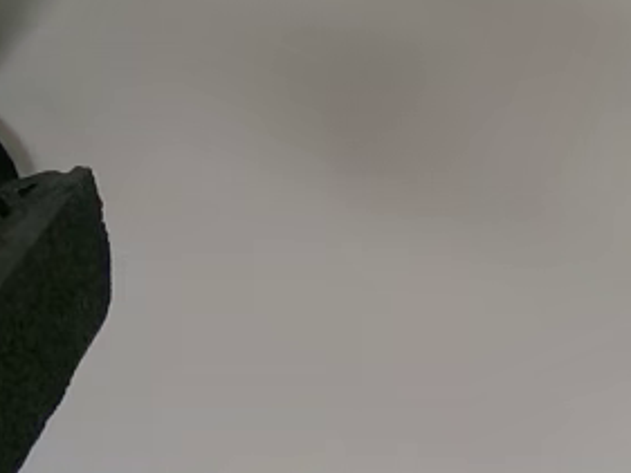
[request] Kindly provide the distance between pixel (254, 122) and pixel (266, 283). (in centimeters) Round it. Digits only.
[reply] 6
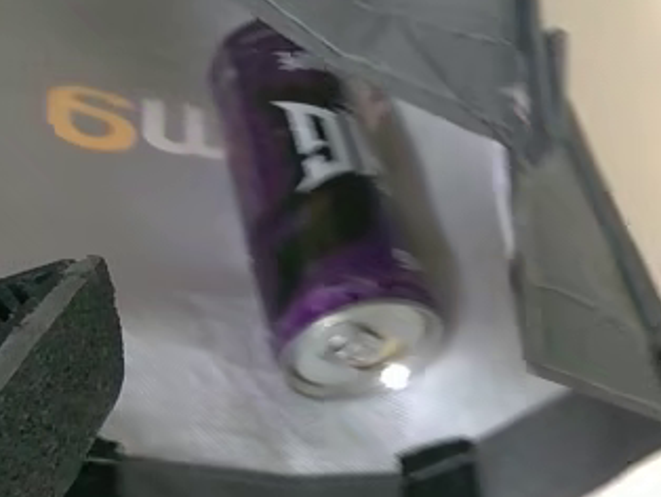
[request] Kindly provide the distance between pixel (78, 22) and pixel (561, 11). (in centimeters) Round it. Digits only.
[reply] 23
